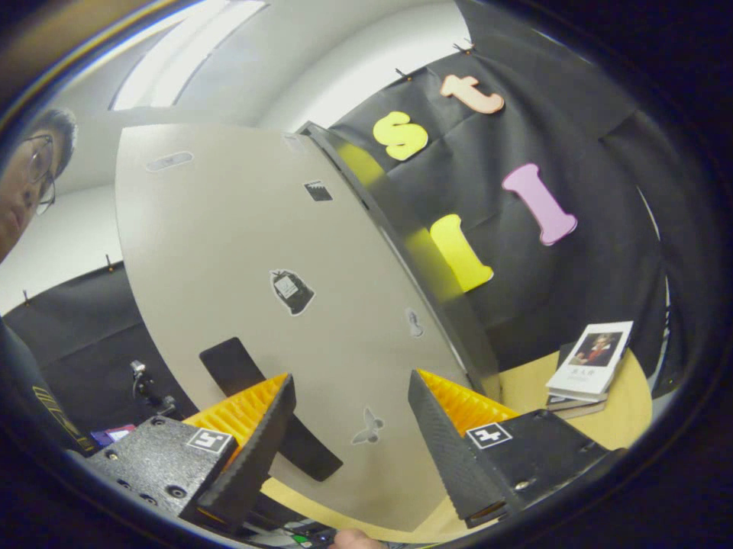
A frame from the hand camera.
Need depth of the spot at pixel <482, 267> from the camera. Give it in centimetres.
around 77.5 centimetres
For this image, determine the depth of the spot at pixel <521, 191>. Give it in centimetres.
around 66.9 centimetres
Find the real distance, not the image one, between the spot at pixel <433, 140> and the spot at pixel <475, 219>. Give it in centimetres.
around 39.1 centimetres
